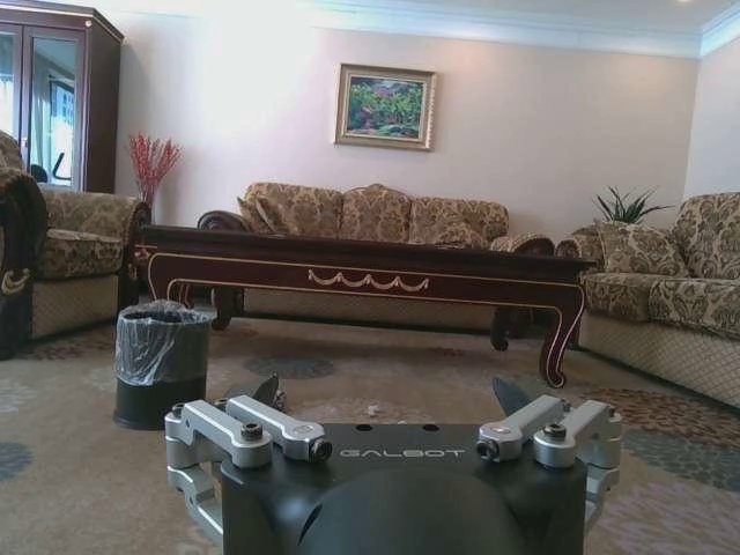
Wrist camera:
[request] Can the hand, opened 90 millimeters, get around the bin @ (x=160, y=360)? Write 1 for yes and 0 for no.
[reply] 0
